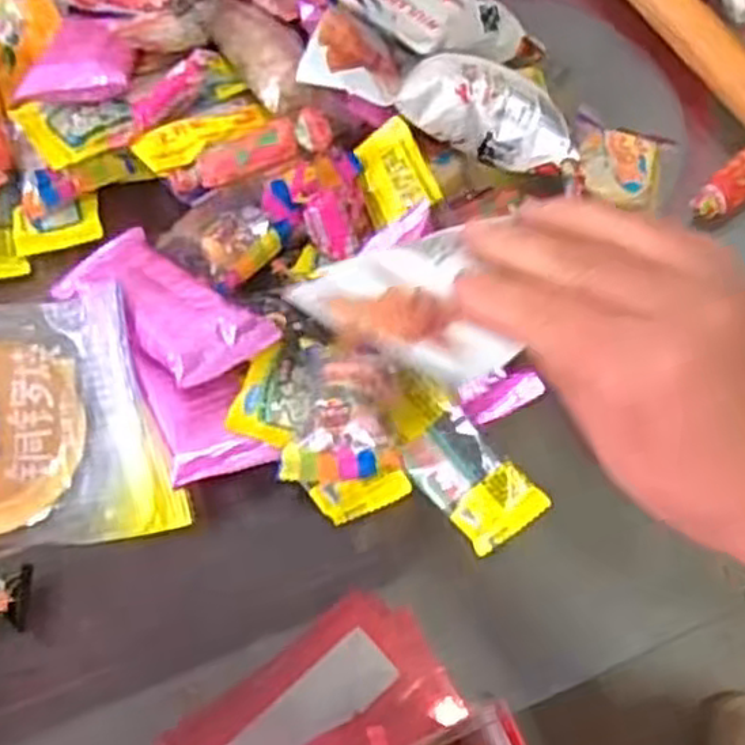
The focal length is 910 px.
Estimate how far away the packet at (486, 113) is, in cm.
40.1
